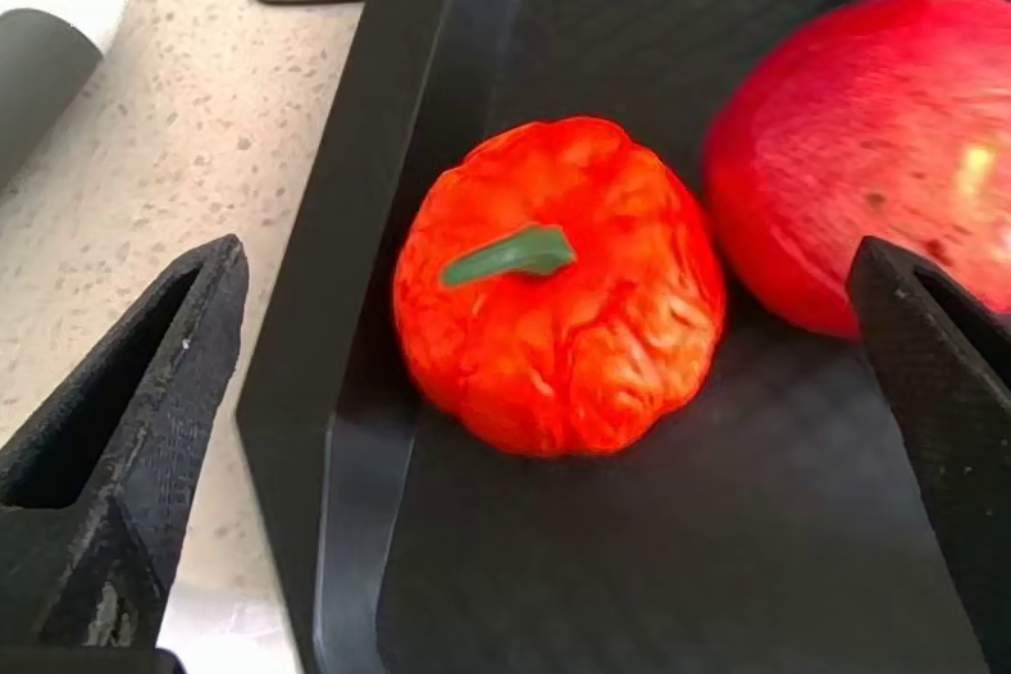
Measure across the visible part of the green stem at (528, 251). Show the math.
Physical span: about 2.7 cm
Endpoints: (453, 261), (570, 246)
Span in pixels = sqrt((570 - 453)^2 + (261 - 246)^2) = 118 px
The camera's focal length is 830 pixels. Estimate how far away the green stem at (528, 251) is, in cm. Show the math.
Distance from the camera = focal length * physical span / span in pixels = 830 * 2.7 / 118 = 19.0 cm
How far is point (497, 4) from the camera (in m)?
0.286
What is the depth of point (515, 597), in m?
0.214
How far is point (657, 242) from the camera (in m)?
0.192
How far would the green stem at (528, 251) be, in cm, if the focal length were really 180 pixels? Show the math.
Distance from the camera = focal length * physical span / span in pixels = 180 * 2.7 / 118 = 4.1 cm
